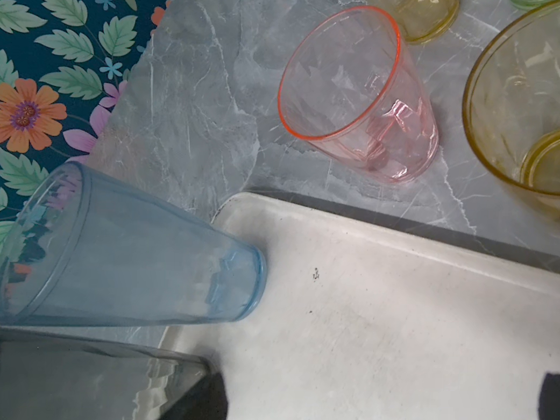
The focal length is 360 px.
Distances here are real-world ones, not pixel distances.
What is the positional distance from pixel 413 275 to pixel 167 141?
38.2cm

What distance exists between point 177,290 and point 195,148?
0.763 feet

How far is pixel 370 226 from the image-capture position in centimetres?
24.8

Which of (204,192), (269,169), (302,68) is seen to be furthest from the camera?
(204,192)

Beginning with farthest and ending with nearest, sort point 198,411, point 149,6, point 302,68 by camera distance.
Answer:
point 149,6
point 302,68
point 198,411

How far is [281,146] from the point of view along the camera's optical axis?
35.9cm

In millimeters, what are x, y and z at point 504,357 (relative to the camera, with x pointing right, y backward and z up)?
(118, -173, -74)

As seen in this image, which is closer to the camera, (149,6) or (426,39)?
(426,39)

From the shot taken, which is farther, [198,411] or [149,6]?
[149,6]

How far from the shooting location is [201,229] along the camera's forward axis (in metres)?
0.282

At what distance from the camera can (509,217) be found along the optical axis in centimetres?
19.3

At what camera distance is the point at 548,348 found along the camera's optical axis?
160 mm

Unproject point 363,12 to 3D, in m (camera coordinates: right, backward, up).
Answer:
(0.049, -0.201, 0.108)

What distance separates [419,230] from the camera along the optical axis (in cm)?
23.2

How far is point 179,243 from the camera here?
0.854 ft

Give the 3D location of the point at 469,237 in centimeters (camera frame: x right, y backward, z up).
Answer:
(11.8, -20.7, -1.7)

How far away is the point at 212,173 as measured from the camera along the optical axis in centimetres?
41.9

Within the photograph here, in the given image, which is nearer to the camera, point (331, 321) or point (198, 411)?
point (198, 411)

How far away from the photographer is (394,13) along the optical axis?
10.19 inches

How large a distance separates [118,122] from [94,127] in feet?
0.408

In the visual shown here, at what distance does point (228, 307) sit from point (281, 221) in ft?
0.244

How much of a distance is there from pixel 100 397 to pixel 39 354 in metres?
0.047

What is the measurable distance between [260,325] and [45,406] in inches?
4.88
